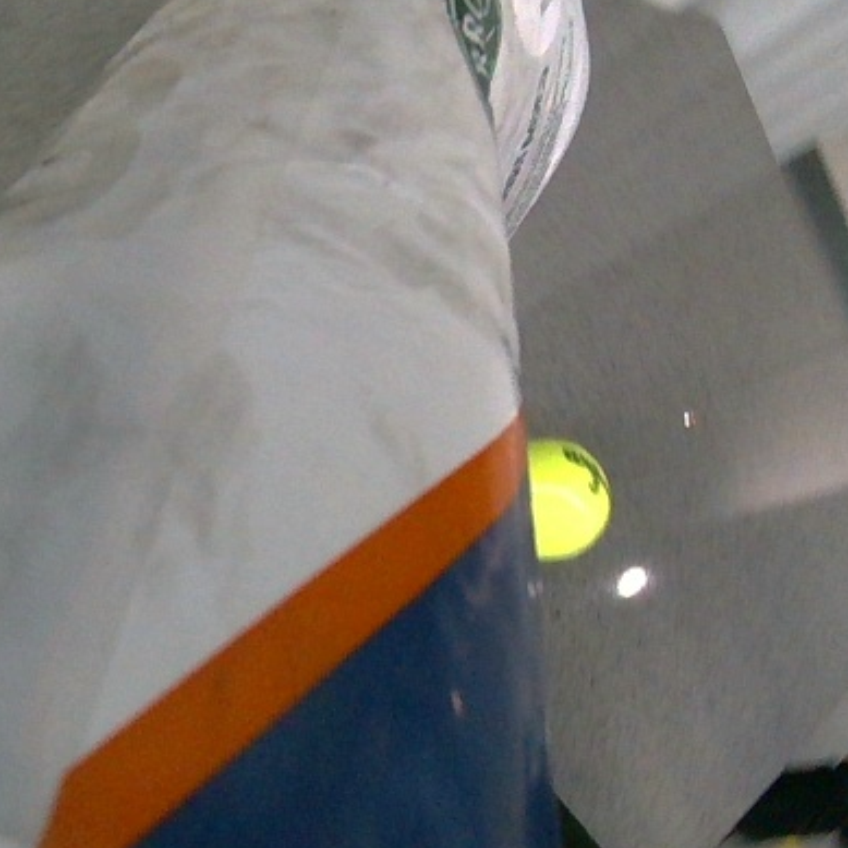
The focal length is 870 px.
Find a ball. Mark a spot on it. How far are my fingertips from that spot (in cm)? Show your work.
Where the fingertips would meet: at (376, 691), depth ≈ 10.2 cm
Ball: at (570, 493), depth ≈ 45.4 cm
Forward = object depth - fingertip depth = 45.4 - 10.2 = 35.2 cm
Right of the fingertips ≈ 13.2 cm
Down from the fingertips ≈ -2.9 cm
Distance = √(forward² + right² + down²) = √(35.2² + 13.2² + (-2.9)²) = 37.7 cm
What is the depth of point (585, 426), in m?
0.568
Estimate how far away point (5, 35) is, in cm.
41.0
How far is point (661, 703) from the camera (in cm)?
54.0
